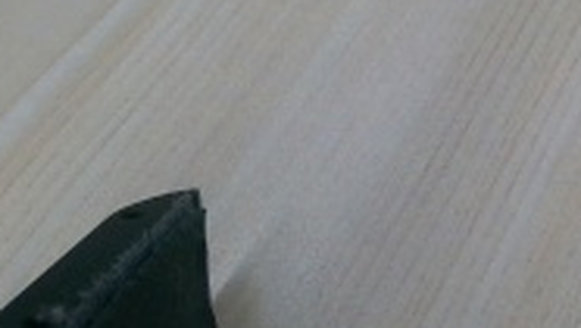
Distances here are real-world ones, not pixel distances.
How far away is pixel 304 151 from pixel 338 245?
0.062 ft

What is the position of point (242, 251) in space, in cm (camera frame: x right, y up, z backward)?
(-0.7, -1.4, -11.1)

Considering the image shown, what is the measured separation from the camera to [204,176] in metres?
0.12

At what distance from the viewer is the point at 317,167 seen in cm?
11.7

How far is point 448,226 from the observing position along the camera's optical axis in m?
0.11

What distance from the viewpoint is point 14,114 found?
13.2 cm

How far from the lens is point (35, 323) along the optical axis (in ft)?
0.21

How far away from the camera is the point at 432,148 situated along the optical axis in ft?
0.38

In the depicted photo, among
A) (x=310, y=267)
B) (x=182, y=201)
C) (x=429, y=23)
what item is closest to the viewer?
(x=182, y=201)

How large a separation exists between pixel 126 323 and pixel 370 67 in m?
0.07

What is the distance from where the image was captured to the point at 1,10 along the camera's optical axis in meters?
0.15

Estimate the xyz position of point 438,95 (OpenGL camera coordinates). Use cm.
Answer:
(2.7, 1.2, -12.0)

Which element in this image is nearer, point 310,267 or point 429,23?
point 310,267

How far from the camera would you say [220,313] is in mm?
107

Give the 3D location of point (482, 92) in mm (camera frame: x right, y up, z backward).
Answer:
(35, 13, -119)

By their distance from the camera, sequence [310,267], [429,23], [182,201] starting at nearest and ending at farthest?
[182,201]
[310,267]
[429,23]

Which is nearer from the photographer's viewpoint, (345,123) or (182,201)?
(182,201)

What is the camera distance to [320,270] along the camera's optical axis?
0.11 metres

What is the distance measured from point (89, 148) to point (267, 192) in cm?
3.3

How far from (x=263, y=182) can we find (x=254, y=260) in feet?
0.05

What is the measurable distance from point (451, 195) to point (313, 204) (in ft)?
0.07

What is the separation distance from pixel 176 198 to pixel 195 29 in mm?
57

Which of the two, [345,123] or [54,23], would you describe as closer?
[345,123]
